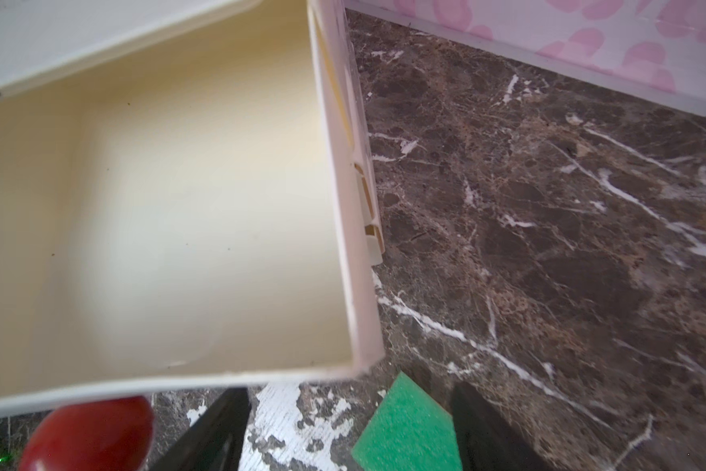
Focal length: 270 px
sideways and vertical correction to aim the gripper at the green sponge (cm)? Positive means right and up.
+4.2, -13.0
Along the direction of approach, how far does the green sponge lie ahead of the tips (cm)?
5.3
